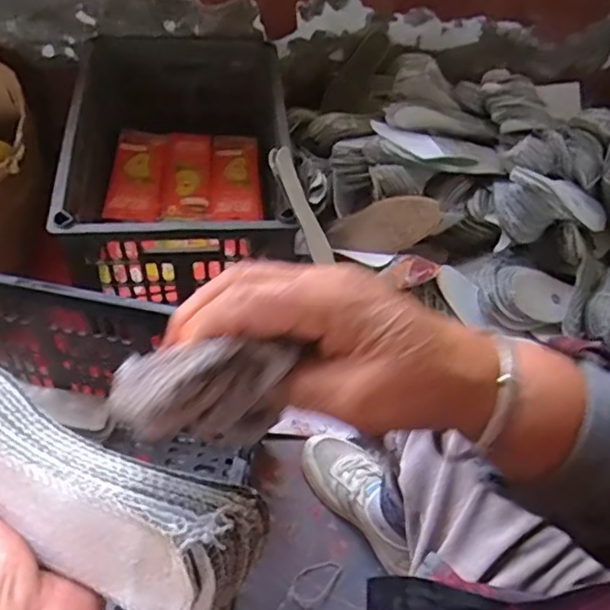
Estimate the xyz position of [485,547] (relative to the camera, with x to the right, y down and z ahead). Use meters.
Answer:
(0.128, 0.172, 0.432)

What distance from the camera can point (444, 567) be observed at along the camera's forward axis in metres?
0.456

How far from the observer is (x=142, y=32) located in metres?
1.155

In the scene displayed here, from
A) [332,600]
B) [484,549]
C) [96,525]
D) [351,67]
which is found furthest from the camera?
[351,67]

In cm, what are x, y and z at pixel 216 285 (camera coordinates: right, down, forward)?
(-3.8, -0.8, 26.4)

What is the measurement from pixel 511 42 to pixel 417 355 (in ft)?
4.928

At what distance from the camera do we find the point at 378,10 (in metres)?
1.329

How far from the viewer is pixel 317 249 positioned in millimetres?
868

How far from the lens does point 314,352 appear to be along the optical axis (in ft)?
0.814

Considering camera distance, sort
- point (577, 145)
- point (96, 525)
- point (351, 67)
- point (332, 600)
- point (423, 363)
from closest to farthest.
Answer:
point (423, 363), point (96, 525), point (332, 600), point (577, 145), point (351, 67)

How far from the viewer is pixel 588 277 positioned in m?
0.919

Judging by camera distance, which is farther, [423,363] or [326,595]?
[326,595]

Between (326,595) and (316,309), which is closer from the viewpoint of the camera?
(316,309)

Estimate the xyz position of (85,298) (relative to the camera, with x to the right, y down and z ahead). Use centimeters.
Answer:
(-26.8, -0.8, 74.5)

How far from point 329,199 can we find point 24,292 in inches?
19.76

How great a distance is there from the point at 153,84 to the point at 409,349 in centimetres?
115.5

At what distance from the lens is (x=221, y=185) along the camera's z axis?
119.0 cm

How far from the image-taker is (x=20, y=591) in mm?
269

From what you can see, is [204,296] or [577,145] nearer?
[204,296]

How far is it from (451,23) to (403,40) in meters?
0.128

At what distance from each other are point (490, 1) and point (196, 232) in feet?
3.176

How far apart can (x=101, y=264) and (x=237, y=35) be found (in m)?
0.585

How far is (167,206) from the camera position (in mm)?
1142
